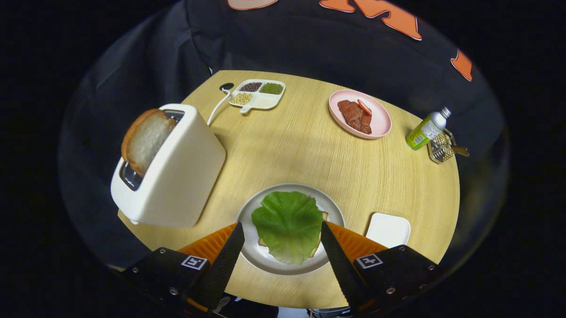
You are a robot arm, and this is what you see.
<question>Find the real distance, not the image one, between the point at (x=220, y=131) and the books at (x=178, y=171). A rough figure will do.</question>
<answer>Can't see any books.</answer>
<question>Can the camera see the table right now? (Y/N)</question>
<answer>Y.</answer>
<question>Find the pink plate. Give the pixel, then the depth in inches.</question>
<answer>(x=381, y=121), 16 inches</answer>
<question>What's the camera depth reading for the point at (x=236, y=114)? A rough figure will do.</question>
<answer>16 inches.</answer>
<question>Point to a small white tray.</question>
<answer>(x=388, y=230)</answer>
